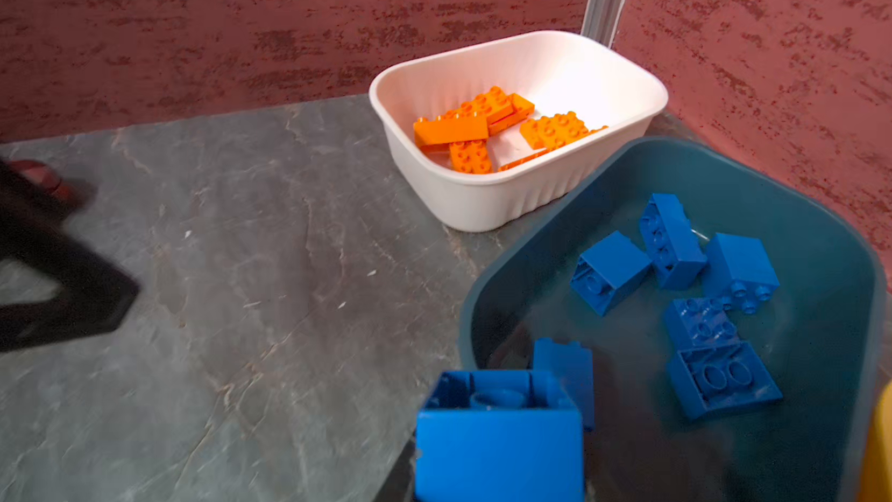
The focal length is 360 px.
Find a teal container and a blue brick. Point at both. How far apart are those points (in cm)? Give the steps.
Teal container: pixel (733, 492), depth: about 18.3 cm
Blue brick: pixel (614, 263), depth: about 23.7 cm
Offset across the image: about 11.3 cm
Depth offset = 23.7 - 18.3 = 5.4 cm
Straight-line distance = sqrt(offset across the image^2 + depth offset^2) = sqrt(11.3^2 + 5.4^2) = 12.5 cm
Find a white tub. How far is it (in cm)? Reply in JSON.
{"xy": [557, 68], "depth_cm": 40.6}
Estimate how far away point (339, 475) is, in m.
0.184
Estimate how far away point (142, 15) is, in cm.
33.9
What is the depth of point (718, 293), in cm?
25.0
